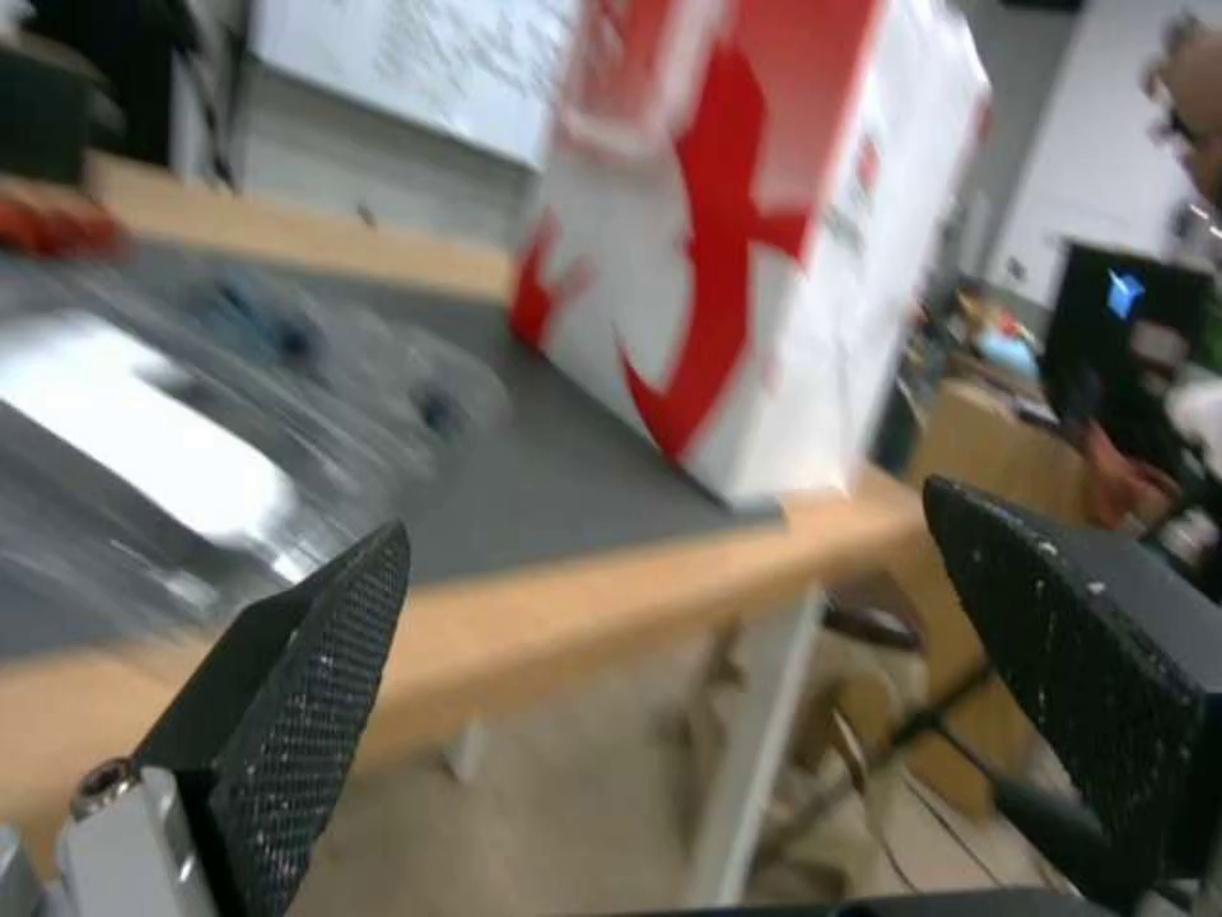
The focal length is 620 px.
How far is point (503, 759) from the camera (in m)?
1.298
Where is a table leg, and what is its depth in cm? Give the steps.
Location: (778, 645)
Edges: (727, 741), (784, 756)
Size in the image = √((784 − 727)² + (756 − 741)²) = 59 px
Actual size ≈ 7.2 cm
Distance from the camera = focal length × actual size ÷ size in the image = 620 × 7.2 ÷ 59 = 75.7 cm
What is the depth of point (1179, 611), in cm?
7.4
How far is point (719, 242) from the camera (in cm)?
41.0
